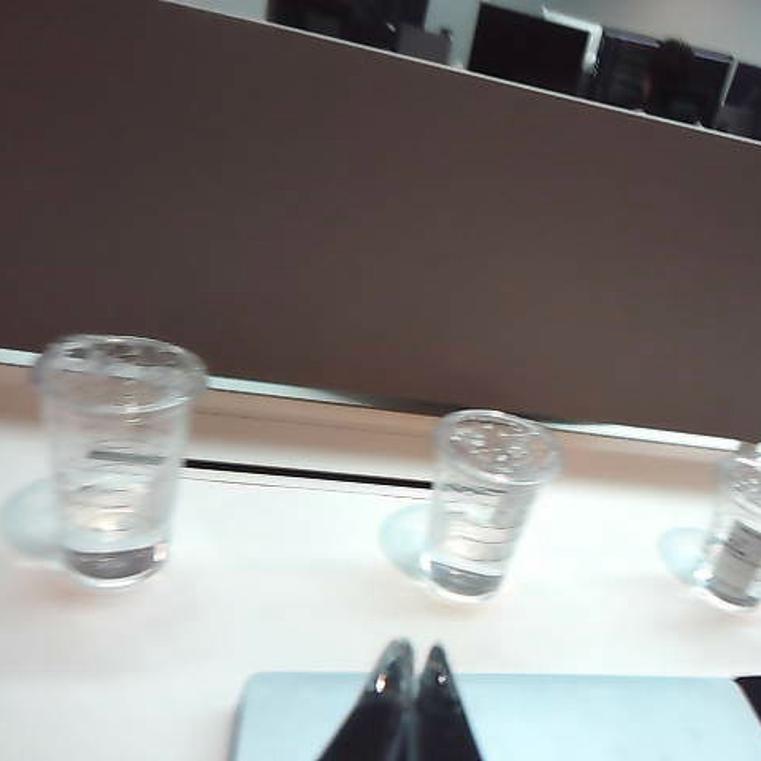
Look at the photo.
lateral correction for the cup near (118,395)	left
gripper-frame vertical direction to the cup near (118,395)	down
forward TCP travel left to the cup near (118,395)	11.5 in
